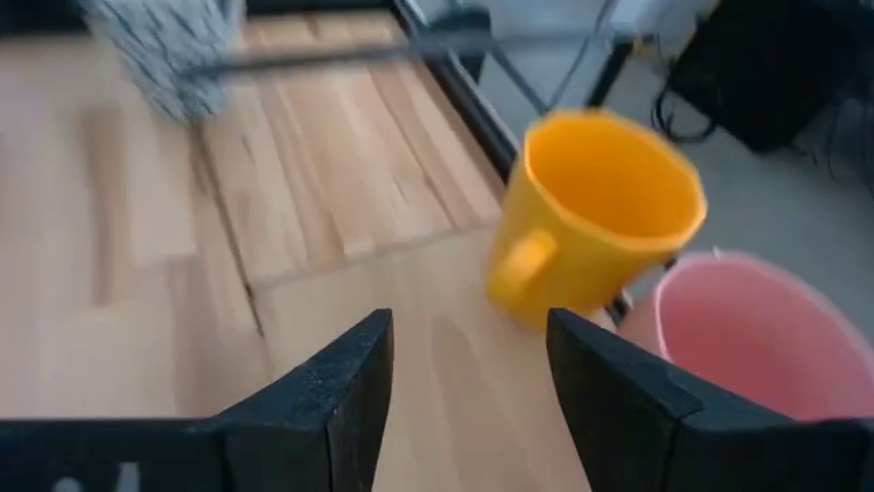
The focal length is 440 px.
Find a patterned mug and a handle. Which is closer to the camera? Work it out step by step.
Patterned mug: at (171, 34), depth ≈ 31.4 cm
Handle: at (533, 252), depth ≈ 19.1 cm
Compare the depths: 19.1 < 31.4
Closer to the camera: handle
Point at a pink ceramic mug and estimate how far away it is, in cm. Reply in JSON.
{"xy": [732, 319], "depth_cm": 19.3}
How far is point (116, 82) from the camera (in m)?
0.395
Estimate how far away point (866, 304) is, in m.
1.576
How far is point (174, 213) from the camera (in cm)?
32.3
